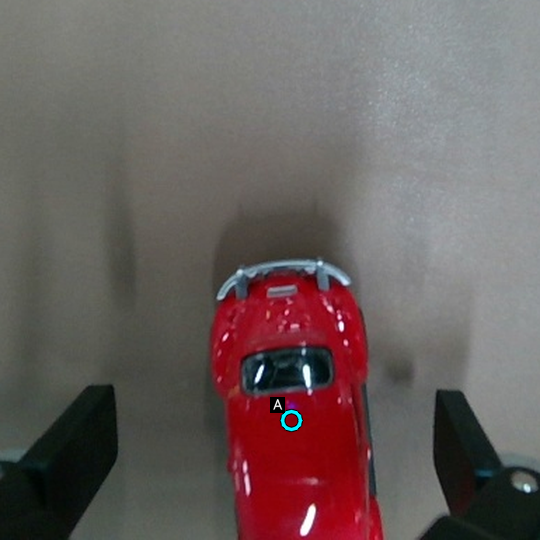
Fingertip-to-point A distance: 1.1 in.
